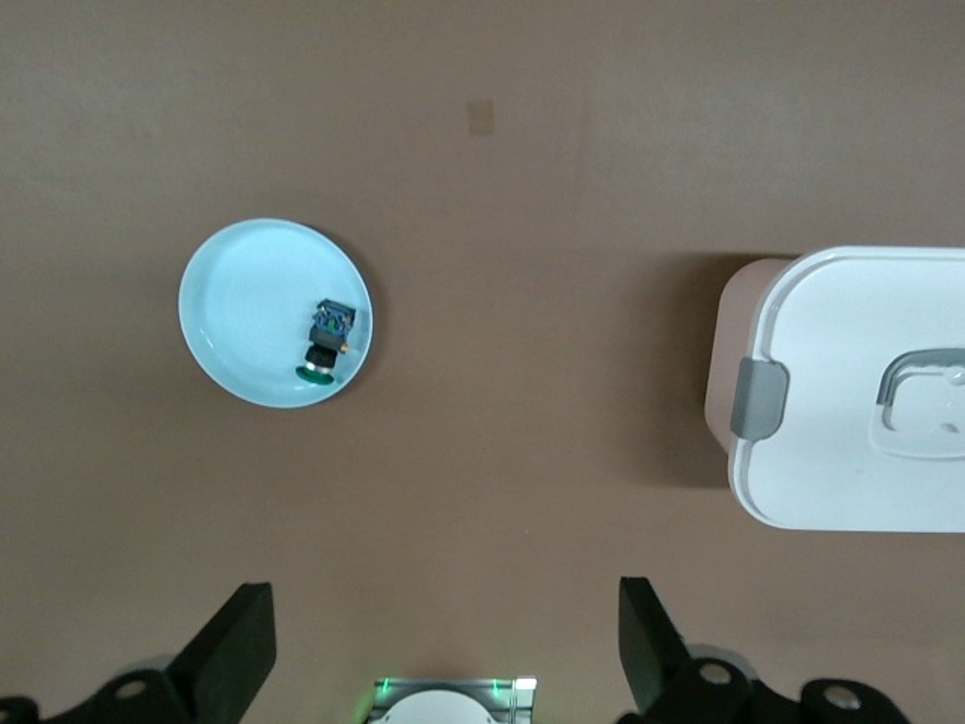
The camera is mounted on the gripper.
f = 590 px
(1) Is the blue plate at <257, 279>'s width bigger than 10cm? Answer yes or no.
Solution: yes
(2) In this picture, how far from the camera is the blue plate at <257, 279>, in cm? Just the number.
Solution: 57.1
